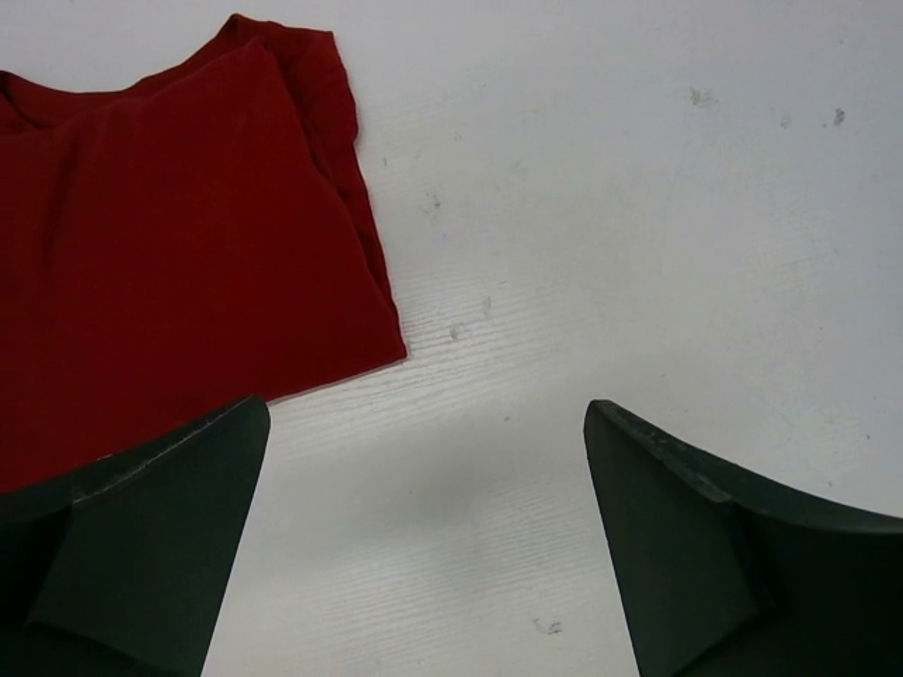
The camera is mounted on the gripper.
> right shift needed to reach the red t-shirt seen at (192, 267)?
Nope.
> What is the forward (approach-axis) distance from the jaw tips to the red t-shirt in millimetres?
152
